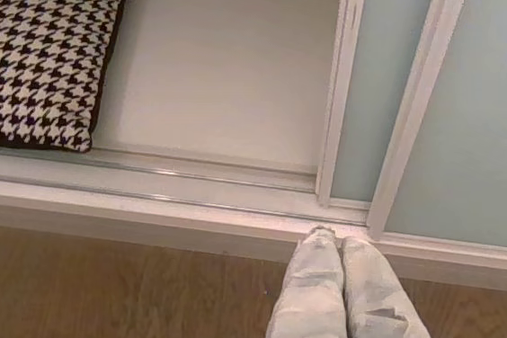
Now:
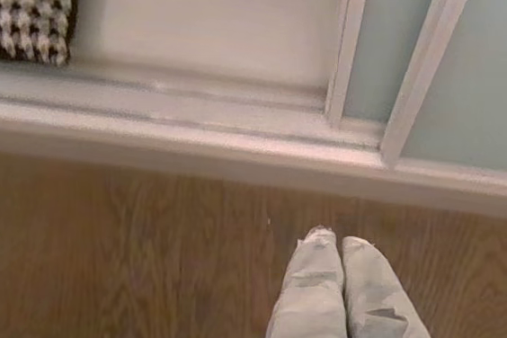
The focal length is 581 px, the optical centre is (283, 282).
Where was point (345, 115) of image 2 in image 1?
[333, 195]
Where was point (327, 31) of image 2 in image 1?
[316, 126]
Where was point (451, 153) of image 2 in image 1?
[428, 227]
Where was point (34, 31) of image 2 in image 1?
[62, 123]
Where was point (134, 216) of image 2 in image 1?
[141, 286]
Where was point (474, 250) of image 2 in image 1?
[454, 317]
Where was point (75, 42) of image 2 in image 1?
[96, 134]
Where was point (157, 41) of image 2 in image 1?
[167, 134]
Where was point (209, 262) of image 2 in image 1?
[210, 329]
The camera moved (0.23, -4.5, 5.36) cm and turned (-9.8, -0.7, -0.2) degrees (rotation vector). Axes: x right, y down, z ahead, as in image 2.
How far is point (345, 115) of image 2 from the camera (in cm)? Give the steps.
Same point in image 1: (333, 195)
Lens distortion: small
Without the rotation = (333, 195) rotated by (9.8, 0.7, 0.2) degrees = (343, 90)
Disparity in y = 90 − 115 = -25 px
Pixels from centre = 90 − 282 = -192 px
Depth = (focal length × move down − pixels from centre × move ahead) / disparity = (581 × (-4.5) − (-192) × 5.36) / (-25) = (-2614.5 − (-1029.12)) / (-25) = -1585.38 / (-25) = 63.4 cm
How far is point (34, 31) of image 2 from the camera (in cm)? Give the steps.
Same point in image 1: (62, 123)
Lens distortion: small
Without the rotation = (62, 123) rotated by (9.8, 0.7, 0.2) degrees = (57, 10)
Disparity in x = 57 − 34 = 23 px
Pixels from centre = 57 − 283 = -226 px
Depth = (focal length × move right − pixels from centre × move ahead) / disparity = (581 × 0.23 − (-226) × 5.36) / 23 = (133.63 − (-1211.36)) / 23 = 1344.99 / 23 = 58.5 cm
